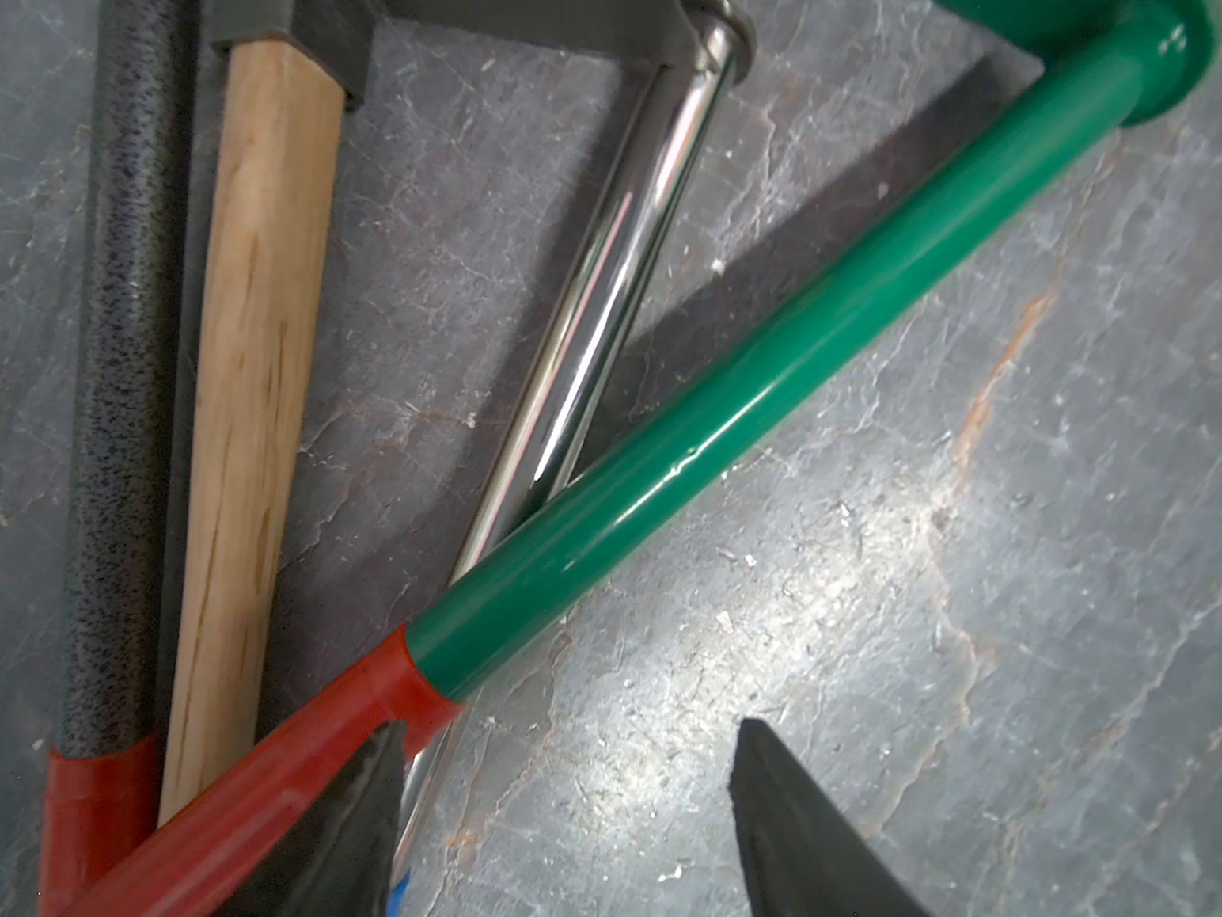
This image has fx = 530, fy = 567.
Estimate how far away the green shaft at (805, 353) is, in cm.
12.1
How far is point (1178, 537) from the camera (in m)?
0.157
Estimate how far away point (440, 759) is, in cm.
15.9
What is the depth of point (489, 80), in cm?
16.5
